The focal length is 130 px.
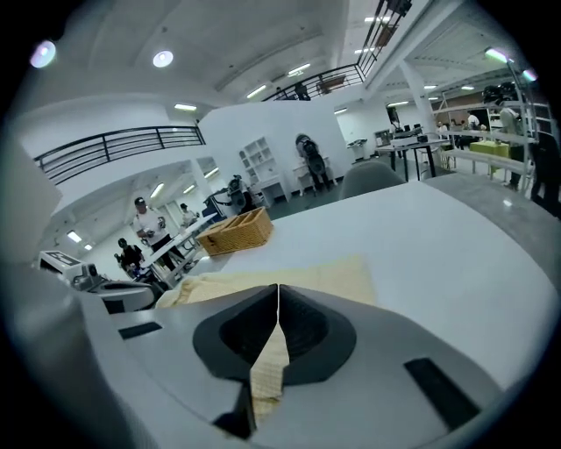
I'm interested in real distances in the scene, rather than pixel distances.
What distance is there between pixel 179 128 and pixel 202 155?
4.161 feet

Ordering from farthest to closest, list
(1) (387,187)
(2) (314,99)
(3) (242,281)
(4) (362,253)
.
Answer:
(2) (314,99) → (1) (387,187) → (3) (242,281) → (4) (362,253)

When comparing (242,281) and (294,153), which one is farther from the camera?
(294,153)

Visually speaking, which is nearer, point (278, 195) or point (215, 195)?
point (215, 195)

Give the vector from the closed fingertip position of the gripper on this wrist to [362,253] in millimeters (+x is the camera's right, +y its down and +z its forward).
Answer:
(168, 12, 125)

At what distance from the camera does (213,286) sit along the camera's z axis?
26.6 centimetres

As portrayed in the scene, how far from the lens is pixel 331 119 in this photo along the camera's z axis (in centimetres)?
275.0

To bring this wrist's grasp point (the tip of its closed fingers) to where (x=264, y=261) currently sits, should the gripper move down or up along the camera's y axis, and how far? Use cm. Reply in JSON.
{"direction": "down", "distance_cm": 5.7}

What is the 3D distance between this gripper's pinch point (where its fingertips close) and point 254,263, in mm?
267

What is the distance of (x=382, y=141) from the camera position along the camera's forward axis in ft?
13.634

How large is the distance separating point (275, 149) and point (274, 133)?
1.418ft

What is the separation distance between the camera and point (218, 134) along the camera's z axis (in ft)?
11.533

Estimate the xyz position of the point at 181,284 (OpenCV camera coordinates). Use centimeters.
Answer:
(-26.5, 17.1, 28.6)

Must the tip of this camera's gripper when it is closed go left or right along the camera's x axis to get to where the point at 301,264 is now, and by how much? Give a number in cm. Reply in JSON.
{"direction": "right", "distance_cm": 5.3}

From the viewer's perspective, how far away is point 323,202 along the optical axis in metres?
2.529

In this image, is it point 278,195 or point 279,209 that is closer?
point 279,209

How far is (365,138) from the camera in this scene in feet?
14.291

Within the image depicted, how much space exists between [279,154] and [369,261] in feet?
12.272

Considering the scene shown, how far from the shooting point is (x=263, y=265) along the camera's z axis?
0.335 m

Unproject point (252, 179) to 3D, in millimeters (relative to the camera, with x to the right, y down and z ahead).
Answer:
(-864, -1268, 3856)

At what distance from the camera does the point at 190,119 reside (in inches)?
179.60

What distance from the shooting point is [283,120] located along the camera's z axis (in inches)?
117.82

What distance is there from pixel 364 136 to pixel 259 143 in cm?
433.7

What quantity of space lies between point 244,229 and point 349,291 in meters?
0.333

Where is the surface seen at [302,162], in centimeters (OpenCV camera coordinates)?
(60.8, -159.1, 339.3)

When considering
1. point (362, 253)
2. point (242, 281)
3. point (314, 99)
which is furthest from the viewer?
point (314, 99)

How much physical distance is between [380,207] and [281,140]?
3.612 meters
